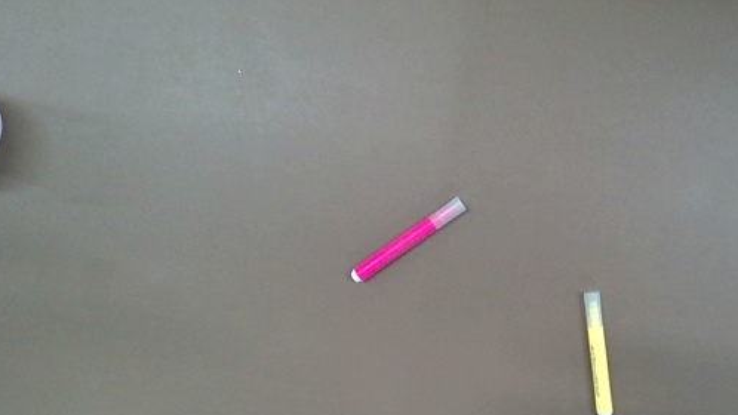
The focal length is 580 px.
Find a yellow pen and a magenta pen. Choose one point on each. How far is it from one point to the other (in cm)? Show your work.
Yellow pen: at (592, 297), depth ≈ 58.2 cm
Magenta pen: at (454, 208), depth ≈ 57.5 cm
Gap across the image ≈ 16.6 cm
Depth gap = 58.2 - 57.5 = 0.7 cm
Distance = sqrt(gap across the image^2 + depth gap^2) = sqrt(16.6^2 + 0.7^2) = 16.6 cm
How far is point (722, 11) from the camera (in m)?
0.54
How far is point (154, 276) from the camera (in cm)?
60.0
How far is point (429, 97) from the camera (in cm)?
56.5
